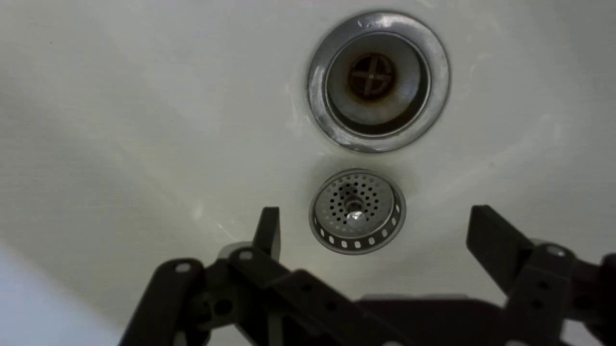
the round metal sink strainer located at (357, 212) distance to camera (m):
0.318
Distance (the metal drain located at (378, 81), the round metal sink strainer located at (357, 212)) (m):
0.114
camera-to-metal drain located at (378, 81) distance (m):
0.292
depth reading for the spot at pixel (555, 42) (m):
0.264
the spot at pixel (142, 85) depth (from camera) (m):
0.290
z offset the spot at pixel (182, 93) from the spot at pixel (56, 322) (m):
0.070
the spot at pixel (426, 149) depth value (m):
0.307
